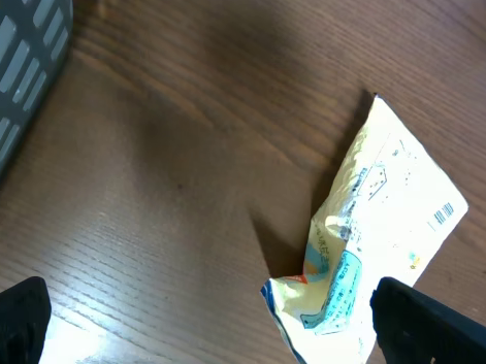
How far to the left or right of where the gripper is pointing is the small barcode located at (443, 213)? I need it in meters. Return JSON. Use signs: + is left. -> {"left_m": -0.188}
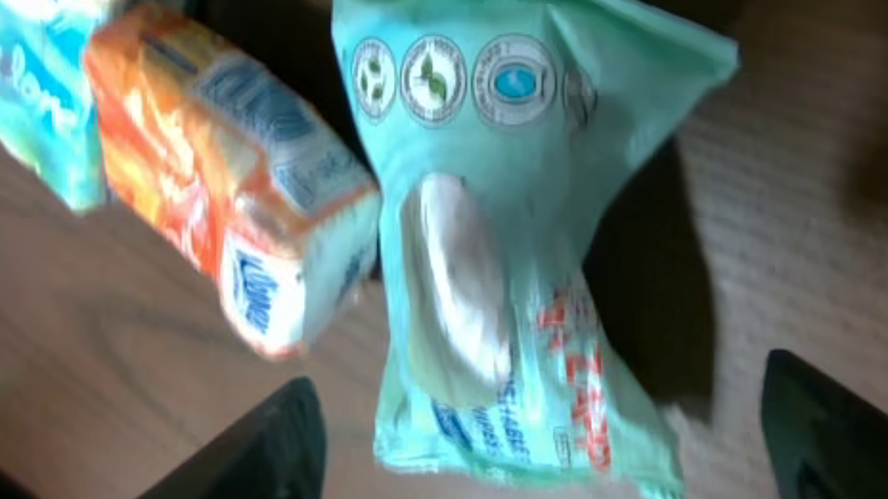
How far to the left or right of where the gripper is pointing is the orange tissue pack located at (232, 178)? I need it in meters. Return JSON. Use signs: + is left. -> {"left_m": 0.058}
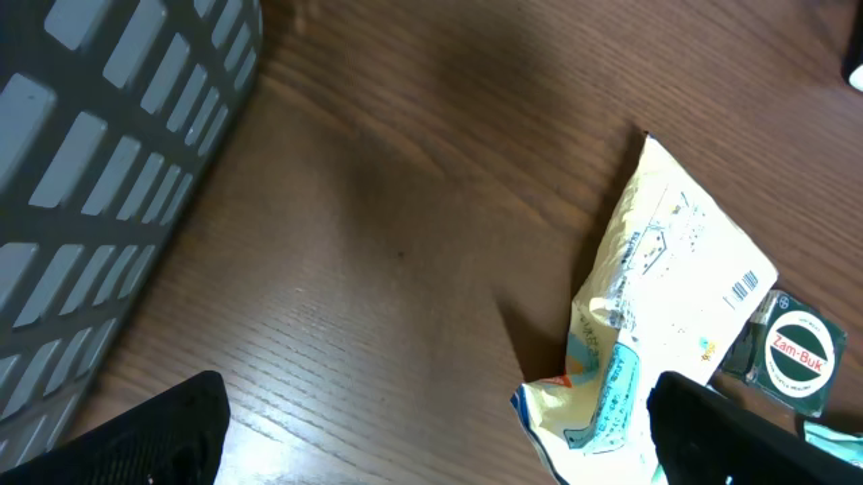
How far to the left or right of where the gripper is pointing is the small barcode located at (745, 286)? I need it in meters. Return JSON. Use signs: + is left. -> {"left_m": -0.189}
